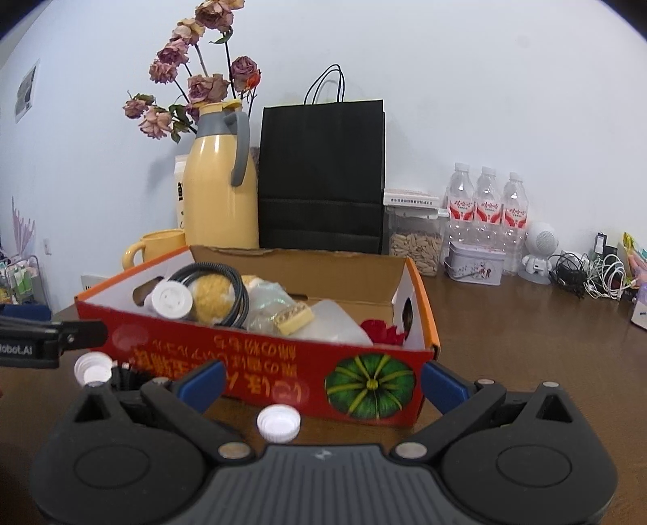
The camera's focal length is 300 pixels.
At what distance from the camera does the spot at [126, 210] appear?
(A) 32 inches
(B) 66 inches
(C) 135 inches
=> A
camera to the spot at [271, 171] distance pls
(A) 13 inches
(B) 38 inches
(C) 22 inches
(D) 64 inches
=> C
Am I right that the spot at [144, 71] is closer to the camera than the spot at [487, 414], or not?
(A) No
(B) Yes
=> A
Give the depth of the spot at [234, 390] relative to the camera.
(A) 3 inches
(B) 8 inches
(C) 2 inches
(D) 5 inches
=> B
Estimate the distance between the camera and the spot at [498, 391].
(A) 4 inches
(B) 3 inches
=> B
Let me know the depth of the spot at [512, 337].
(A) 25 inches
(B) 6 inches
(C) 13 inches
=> C
